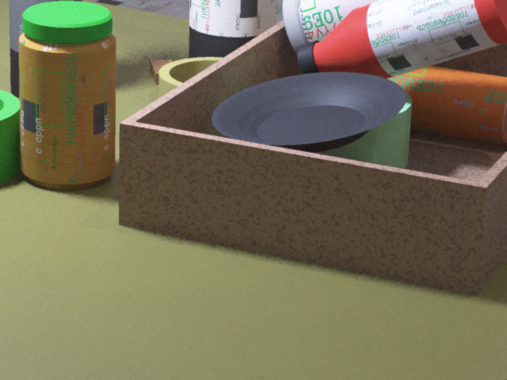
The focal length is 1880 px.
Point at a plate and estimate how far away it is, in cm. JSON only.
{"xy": [310, 110], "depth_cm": 137.8}
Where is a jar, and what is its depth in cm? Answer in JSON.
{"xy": [67, 94], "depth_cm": 133.8}
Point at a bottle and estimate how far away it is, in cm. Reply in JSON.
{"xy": [406, 36], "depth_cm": 138.8}
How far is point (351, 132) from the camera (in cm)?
132.7
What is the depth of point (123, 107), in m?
1.548
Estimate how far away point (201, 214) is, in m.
1.279
